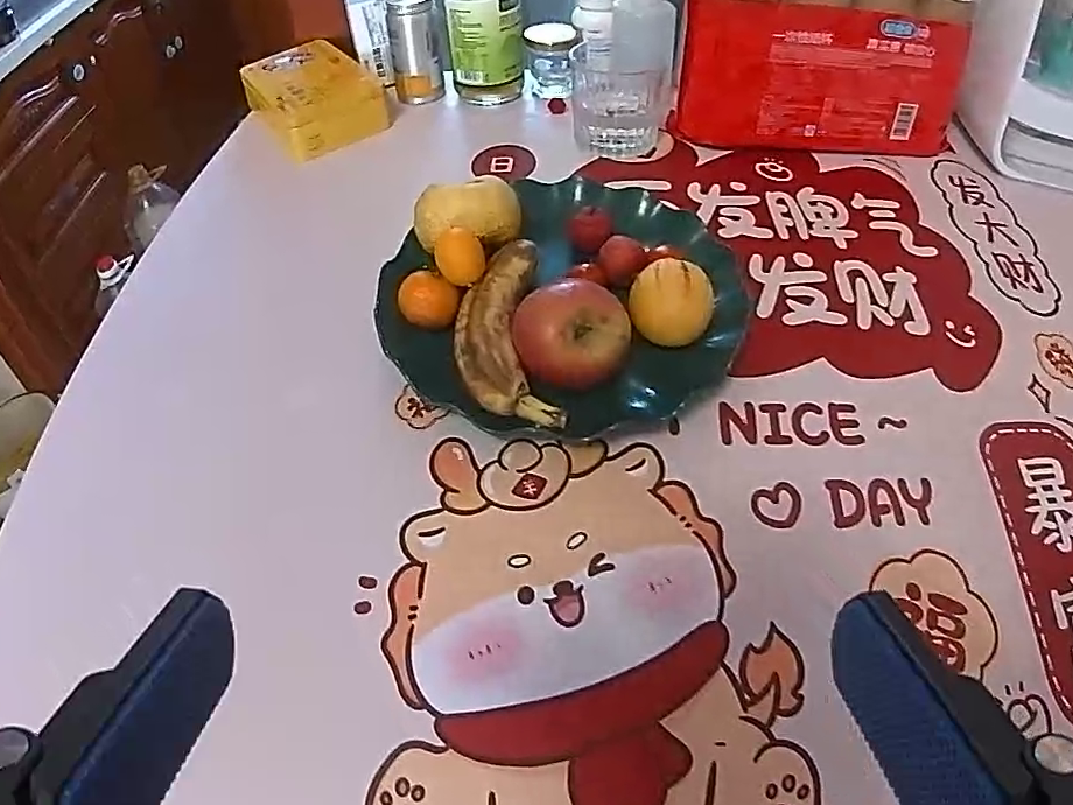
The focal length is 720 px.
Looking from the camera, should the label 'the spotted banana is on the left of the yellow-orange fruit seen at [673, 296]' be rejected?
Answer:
no
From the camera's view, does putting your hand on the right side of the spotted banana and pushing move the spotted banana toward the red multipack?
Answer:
no
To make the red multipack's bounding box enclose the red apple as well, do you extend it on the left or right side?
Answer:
left
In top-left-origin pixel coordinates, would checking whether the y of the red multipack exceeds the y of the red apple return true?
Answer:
no
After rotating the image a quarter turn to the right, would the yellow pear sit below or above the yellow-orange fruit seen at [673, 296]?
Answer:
above
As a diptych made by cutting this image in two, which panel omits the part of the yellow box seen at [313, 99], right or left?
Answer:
right
